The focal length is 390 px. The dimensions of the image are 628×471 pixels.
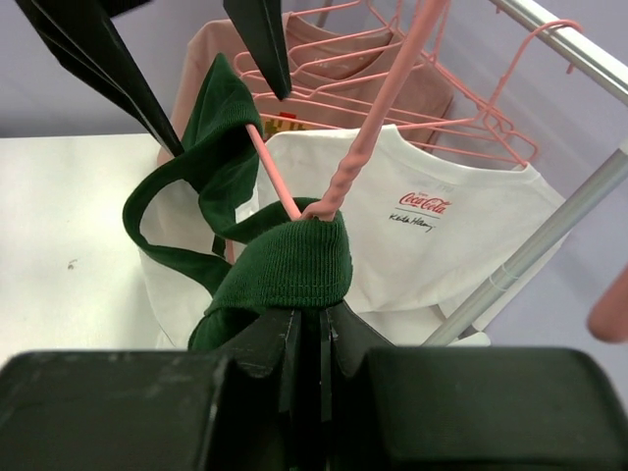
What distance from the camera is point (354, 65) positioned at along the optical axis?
1.904 feet

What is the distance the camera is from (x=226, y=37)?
0.52 metres

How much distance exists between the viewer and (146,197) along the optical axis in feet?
0.66

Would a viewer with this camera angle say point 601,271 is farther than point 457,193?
Yes

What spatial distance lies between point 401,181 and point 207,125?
29.8 centimetres

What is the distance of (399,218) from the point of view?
0.50m

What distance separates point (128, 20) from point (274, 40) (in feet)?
1.86

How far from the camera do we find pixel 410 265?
55.8 centimetres

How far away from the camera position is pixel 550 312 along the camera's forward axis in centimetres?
56.3

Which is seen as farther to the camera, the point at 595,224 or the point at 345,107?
the point at 345,107

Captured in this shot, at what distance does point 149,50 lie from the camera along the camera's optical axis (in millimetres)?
671

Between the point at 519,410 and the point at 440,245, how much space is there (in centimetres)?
52.4

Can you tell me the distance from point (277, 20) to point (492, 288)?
0.35 metres

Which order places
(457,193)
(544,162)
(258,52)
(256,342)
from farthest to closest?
(544,162) > (457,193) > (258,52) > (256,342)

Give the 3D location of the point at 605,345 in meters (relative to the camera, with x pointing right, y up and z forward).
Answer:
(0.392, -0.148, 0.506)

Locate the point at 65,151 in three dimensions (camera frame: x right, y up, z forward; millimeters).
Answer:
(-433, 145, 675)

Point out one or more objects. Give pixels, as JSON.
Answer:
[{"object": "pink hanger", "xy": [378, 118]}]

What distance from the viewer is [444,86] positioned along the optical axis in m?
0.62
